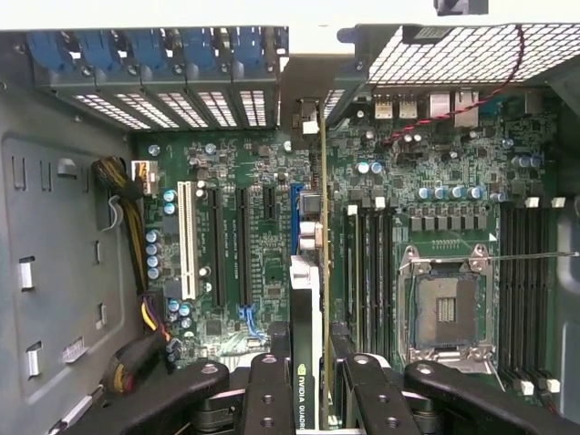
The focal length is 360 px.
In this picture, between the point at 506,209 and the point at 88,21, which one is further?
the point at 506,209

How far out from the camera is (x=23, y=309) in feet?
0.483

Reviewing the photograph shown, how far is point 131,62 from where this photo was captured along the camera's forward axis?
0.155 metres

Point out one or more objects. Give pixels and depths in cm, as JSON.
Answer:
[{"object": "gpu", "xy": [307, 301], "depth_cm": 12.7}, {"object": "motherboard", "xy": [235, 228], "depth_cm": 27.1}]

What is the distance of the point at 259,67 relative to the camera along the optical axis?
16.0 cm

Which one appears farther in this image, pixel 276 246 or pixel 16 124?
pixel 276 246

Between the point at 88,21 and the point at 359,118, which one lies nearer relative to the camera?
the point at 88,21

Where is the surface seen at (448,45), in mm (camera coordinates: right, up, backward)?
(78, 85, -176)

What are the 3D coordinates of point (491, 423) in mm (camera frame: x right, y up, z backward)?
(46, -48, -81)

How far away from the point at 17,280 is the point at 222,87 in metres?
0.120

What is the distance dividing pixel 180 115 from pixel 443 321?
0.804 ft

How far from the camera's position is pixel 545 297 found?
0.923 ft

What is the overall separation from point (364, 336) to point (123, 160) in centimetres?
22.1

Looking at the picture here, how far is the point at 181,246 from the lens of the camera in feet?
0.842

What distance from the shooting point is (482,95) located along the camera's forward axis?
0.253 meters

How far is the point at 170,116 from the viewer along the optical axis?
220 millimetres

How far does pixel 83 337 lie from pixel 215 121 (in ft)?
0.498

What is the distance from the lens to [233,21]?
119mm
